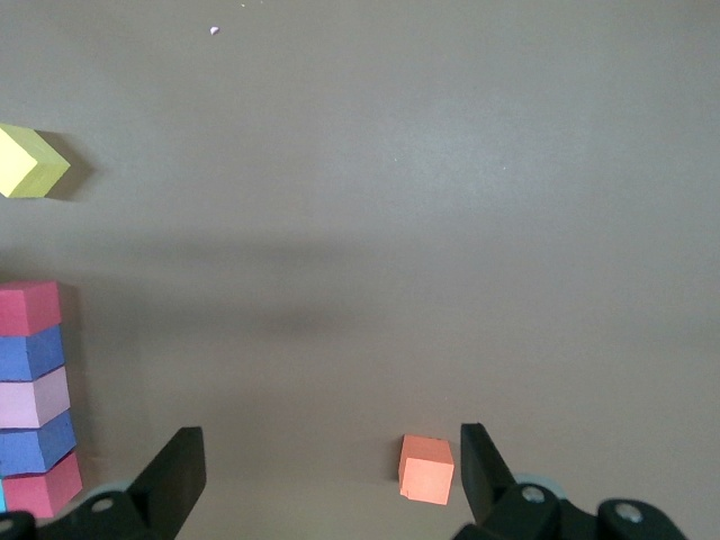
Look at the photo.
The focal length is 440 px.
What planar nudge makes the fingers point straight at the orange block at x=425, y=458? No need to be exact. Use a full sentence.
You point straight at the orange block at x=425, y=458 after moving 10 centimetres right and 23 centimetres down.
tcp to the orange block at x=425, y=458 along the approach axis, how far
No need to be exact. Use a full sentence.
Along the gripper's pointing direction, the orange block at x=425, y=458 lies ahead of the fingertips by 37 centimetres.
